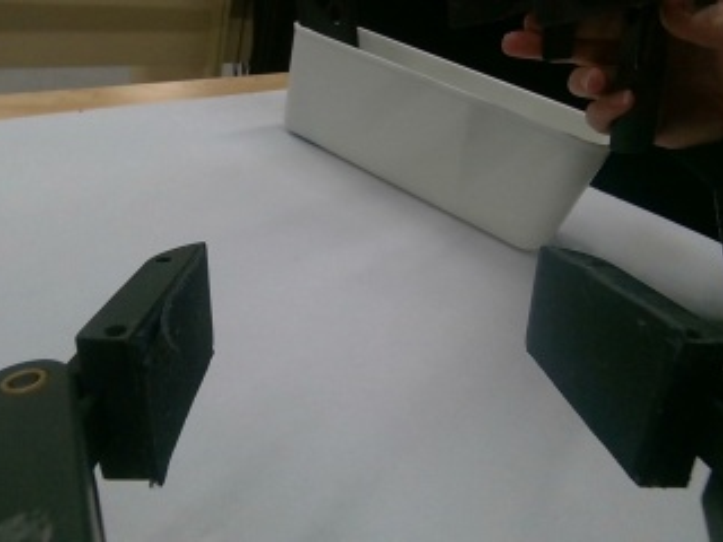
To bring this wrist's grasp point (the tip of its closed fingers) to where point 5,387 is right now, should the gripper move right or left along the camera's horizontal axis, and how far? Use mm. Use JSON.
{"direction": "left", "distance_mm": 48}

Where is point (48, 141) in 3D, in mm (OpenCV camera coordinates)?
(-227, -94, 336)

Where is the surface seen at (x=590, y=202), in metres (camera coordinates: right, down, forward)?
(0.235, -0.071, 0.526)

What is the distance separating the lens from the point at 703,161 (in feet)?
1.10

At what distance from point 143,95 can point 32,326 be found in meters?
0.37

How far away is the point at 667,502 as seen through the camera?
229 mm

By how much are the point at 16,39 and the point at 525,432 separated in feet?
5.19

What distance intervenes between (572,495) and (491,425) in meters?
0.04

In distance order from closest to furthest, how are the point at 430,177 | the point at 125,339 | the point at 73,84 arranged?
the point at 125,339, the point at 430,177, the point at 73,84

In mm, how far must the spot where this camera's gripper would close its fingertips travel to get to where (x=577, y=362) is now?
46

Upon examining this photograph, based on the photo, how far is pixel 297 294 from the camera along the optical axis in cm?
27.4

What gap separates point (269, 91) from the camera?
0.56 m

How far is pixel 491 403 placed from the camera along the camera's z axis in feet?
0.81

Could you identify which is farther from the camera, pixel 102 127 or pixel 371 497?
pixel 102 127

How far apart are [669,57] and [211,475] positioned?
33.9 centimetres

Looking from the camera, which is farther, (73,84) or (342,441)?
(73,84)

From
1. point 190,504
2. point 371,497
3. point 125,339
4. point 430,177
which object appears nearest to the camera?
point 125,339

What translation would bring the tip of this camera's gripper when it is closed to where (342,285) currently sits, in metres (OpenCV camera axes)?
(-0.012, 0.007, 0.181)

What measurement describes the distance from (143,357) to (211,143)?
0.37m

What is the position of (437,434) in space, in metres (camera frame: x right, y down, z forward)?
(0.033, 0.073, 0.222)

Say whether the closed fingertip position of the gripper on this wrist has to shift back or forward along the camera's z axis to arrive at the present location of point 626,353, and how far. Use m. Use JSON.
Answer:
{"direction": "back", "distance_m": 0.030}

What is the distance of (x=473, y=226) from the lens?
0.40 meters

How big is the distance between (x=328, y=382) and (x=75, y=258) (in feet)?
0.49

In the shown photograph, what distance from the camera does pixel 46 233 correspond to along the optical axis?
0.839 feet

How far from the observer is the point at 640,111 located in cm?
30.0

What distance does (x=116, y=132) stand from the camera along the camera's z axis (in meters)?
0.38

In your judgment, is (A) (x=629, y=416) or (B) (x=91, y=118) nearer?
(A) (x=629, y=416)
